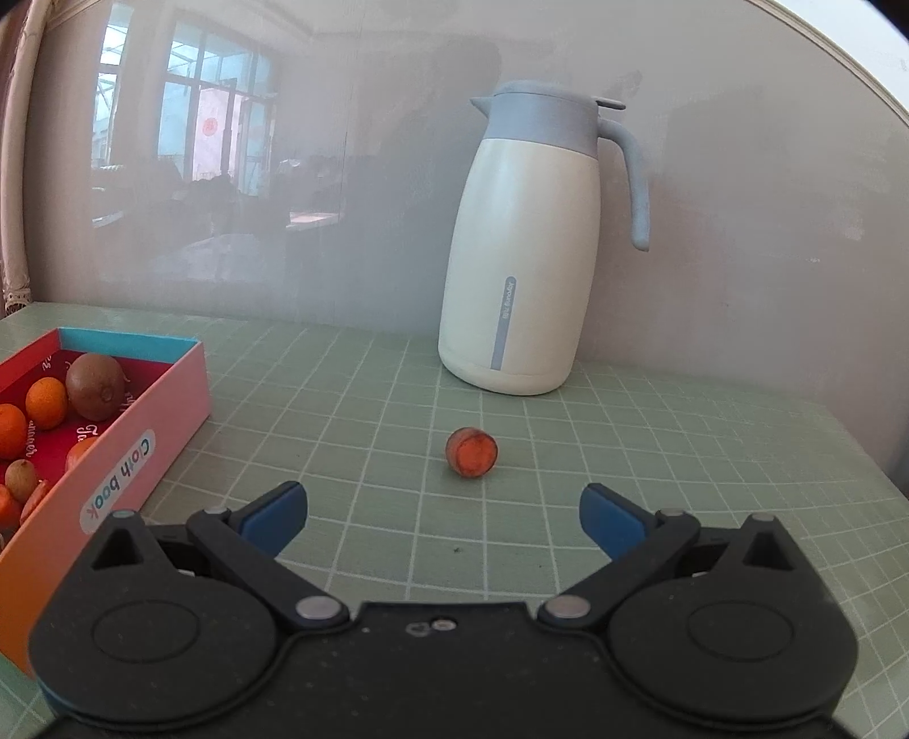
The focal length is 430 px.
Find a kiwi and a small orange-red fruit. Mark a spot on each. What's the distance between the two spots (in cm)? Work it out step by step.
Kiwi: pixel (95, 386), depth ≈ 22.7 cm
Small orange-red fruit: pixel (472, 452), depth ≈ 25.0 cm
Offset across the image ≈ 26.9 cm
Depth offset = 25.0 - 22.7 = 2.3 cm
Distance = √(offset across the image² + depth offset²) = √(26.9² + 2.3²) = 27.0 cm
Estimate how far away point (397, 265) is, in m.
0.45
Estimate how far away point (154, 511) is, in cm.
19.2
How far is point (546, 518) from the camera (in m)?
0.24
